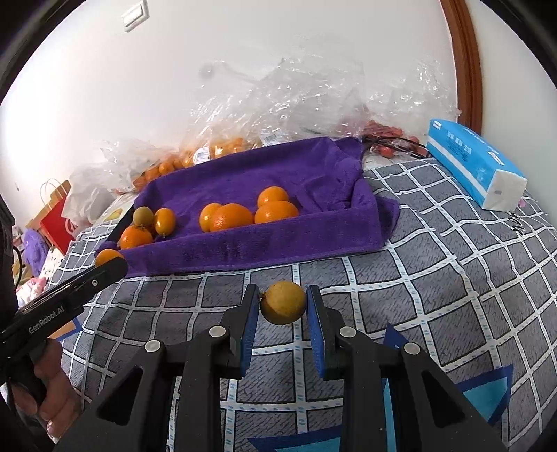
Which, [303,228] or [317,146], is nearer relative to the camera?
[303,228]

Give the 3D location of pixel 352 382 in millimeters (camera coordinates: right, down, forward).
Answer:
(20, 43, 50)

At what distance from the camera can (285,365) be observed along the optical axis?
11.3 centimetres

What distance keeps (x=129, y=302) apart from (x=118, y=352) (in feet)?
0.20

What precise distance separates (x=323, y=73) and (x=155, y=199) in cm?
33.5

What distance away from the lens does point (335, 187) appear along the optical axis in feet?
0.80

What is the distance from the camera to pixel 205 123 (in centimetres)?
39.3

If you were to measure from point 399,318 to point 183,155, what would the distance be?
20.16 inches

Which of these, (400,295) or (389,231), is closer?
(400,295)

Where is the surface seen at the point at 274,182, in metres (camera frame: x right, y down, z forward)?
(-0.012, -0.075, 0.287)

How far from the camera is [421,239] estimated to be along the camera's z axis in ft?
0.51

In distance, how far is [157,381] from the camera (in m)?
0.05

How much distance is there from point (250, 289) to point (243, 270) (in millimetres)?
80

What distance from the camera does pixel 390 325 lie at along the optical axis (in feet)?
0.39

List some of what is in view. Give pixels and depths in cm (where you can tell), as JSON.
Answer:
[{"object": "blue tissue pack", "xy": [477, 163]}, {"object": "grey checked cloth", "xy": [435, 261], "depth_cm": 13.6}, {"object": "tray", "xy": [265, 167], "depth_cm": 33.0}, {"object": "small yellow fruit", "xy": [284, 301], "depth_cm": 10.7}]

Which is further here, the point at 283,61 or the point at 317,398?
the point at 283,61

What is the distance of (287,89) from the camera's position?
305mm

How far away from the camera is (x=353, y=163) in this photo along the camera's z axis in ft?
0.64
